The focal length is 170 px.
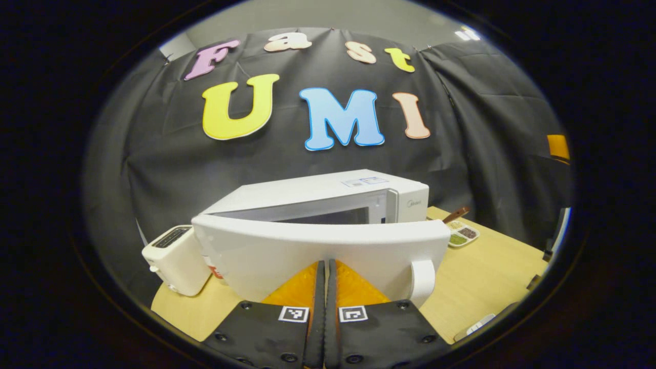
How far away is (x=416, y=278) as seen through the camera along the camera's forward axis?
0.397 ft

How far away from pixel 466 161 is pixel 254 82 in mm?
1327

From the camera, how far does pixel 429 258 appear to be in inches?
5.37

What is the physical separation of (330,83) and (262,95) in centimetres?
30.9

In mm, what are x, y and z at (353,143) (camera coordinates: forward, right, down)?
(676, 109, -212)

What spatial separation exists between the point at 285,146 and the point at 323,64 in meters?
0.53

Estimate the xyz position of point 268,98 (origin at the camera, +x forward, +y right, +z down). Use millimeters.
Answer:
(546, -244, -414)

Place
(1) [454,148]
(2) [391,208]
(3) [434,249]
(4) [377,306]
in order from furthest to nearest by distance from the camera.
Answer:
(1) [454,148], (2) [391,208], (3) [434,249], (4) [377,306]

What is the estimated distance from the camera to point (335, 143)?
658 mm

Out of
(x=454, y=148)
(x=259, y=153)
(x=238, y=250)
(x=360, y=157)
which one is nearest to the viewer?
(x=238, y=250)

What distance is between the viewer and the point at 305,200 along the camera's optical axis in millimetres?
258

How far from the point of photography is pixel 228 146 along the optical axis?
0.53 meters

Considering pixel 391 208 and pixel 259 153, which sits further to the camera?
pixel 259 153

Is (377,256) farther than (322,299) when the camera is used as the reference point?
Yes

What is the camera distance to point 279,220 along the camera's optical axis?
0.26 m

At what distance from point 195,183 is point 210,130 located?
0.815 feet

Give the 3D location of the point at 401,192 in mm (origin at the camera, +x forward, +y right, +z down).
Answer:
(269, 129, 11)

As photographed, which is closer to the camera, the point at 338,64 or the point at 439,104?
the point at 338,64

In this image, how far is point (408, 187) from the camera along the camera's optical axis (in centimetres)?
28.0

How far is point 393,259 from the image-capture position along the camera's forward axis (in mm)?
142

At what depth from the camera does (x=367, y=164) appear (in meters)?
0.70

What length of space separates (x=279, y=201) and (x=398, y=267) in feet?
0.70

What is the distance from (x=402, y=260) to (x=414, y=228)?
0.04 meters
